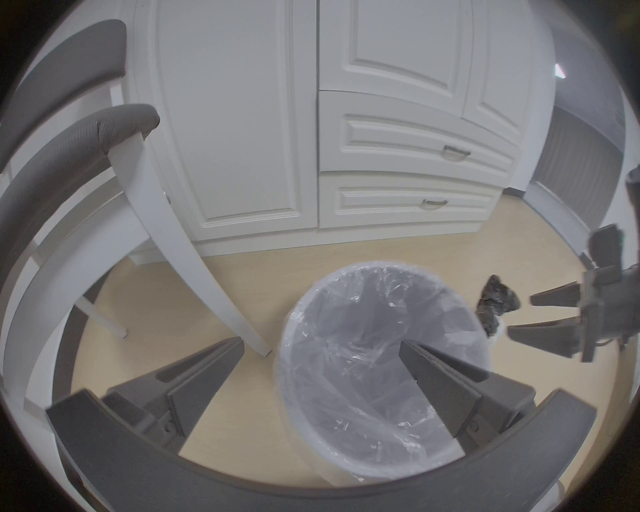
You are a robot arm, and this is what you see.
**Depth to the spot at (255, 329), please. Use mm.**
390 millimetres

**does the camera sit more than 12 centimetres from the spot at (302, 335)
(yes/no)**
Yes

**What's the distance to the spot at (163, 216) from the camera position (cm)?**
9.9 centimetres

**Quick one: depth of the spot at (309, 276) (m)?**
0.507 metres

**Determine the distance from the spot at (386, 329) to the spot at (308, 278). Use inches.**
11.8 inches

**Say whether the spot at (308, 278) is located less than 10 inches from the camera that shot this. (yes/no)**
No

